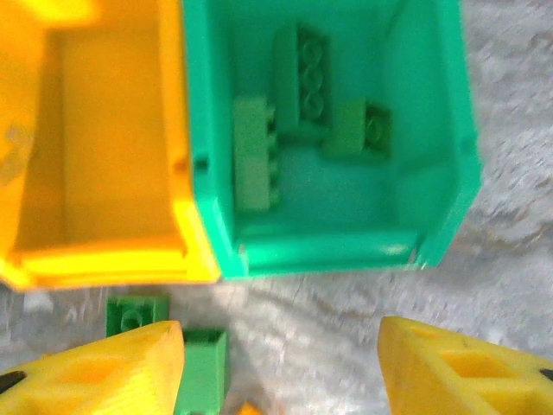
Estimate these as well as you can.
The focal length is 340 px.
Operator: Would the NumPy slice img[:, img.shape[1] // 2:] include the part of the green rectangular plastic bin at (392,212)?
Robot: yes
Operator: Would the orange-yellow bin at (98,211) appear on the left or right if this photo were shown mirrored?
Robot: right
